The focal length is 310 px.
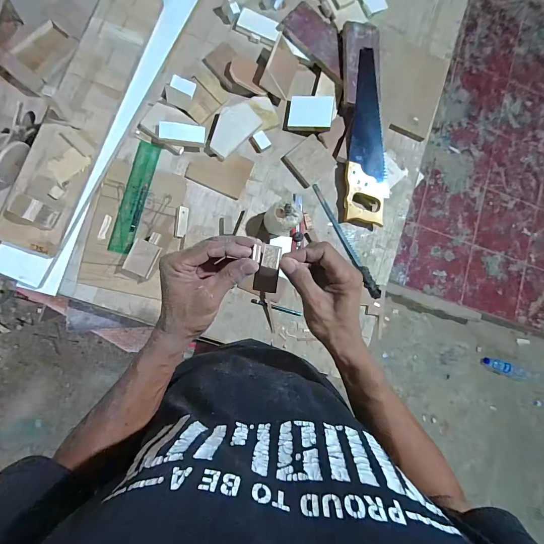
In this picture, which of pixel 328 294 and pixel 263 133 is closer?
pixel 328 294

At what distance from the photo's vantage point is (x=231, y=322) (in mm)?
690

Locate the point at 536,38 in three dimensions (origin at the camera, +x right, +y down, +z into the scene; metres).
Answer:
(1.326, -1.169, 1.536)

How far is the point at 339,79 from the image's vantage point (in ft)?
2.427

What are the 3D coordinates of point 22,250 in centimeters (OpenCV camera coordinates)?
(-48.2, -4.2, 59.3)

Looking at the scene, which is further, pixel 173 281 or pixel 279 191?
pixel 279 191

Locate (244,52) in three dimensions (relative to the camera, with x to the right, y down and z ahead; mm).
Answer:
(-67, -530, 741)

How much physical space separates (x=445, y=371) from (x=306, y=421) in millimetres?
1502

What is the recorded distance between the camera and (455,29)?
0.834 metres

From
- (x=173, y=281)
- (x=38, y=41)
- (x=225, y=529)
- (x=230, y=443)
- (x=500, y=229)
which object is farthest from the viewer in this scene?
(x=500, y=229)

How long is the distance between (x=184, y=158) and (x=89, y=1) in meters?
0.393

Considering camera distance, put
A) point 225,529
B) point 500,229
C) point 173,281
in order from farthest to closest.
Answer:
point 500,229 > point 173,281 > point 225,529

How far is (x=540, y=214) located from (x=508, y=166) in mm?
275

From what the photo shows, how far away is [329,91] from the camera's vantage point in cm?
74.8

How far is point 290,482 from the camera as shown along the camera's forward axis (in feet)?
0.757

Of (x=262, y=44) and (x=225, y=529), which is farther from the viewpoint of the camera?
(x=262, y=44)

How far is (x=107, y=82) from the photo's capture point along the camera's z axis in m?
0.631

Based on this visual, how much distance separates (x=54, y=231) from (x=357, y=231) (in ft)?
2.132

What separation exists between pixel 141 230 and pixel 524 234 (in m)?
1.703

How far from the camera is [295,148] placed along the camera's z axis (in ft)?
2.433

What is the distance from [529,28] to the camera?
1538 millimetres

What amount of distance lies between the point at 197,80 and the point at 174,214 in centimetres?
31.4

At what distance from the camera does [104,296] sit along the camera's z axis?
2.136 feet
